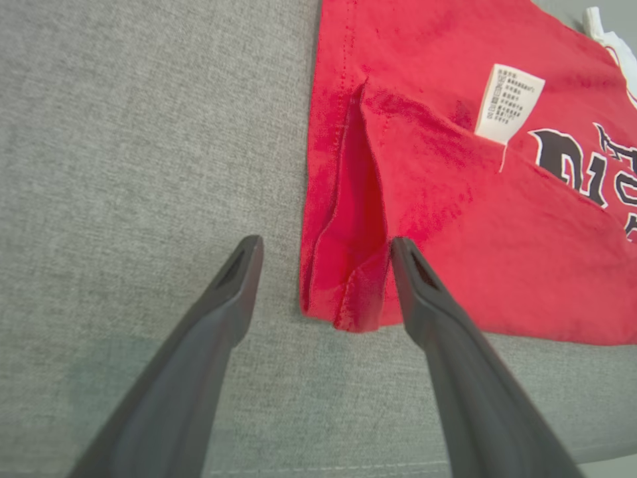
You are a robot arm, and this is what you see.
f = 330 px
Q1. From where the camera stands, is the point at (586, 66) or the point at (301, 260) closer? Answer in a sentence.
A1. In the comparison between the point at (586, 66) and the point at (301, 260), the closer to the camera is the point at (301, 260).

Q2. Estimate the true distance between the point at (156, 109) and the point at (597, 300). Answer in a sentence.
A2. The direct distance between the point at (156, 109) and the point at (597, 300) works out to 258 mm.

Q3. Is the point at (308, 91) located more distant from the camera compared to the point at (156, 109)? Write 1 for yes and 0 for no.
A3. 1

Q4. Are the camera and the point at (139, 442) separated by more than 30 mm? Write 1 for yes and 0 for no.
A4. 1

Q5. Please tell me the depth of the point at (597, 300) as seen from the camera. Answer in a sentence.
A5. Relative to the camera, the point at (597, 300) sits at a depth of 195 mm.

Q6. please estimate depth for the point at (279, 279)
Tell me briefly.
A6. The point at (279, 279) sits 120 mm from the camera.

